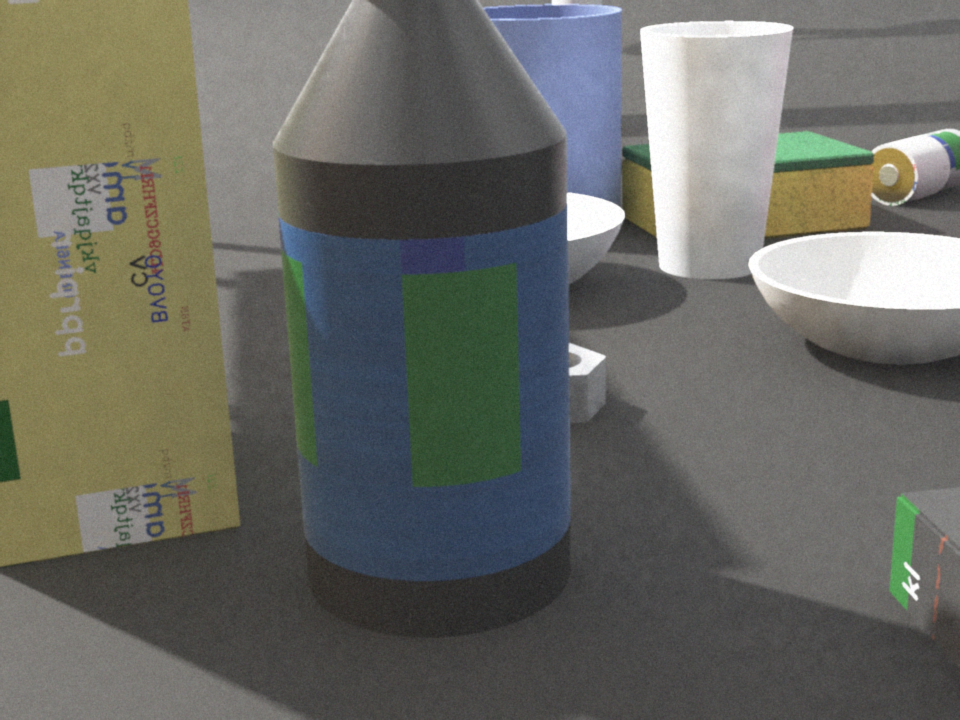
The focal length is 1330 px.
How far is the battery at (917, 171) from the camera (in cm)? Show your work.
Actual size ≈ 3.2 cm
Opposite edges: (909, 138), (924, 196)
Apparent size = √((924 − 909)² + (196 − 138)²) = 60 px
Distance = focal length × actual size ÷ apparent size = 1330 × 3.2 ÷ 60 = 70.9 cm
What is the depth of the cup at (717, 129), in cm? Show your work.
Actual size ≈ 11.9 cm
Opposite edges: (717, 22), (717, 278)
Apparent size = 278 − 22 = 256 px
Distance = focal length × actual size ÷ apparent size = 1330 × 11.9 ÷ 256 = 61.8 cm
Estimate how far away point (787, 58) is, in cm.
57.2
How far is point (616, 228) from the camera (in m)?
0.563
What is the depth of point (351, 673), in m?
0.300
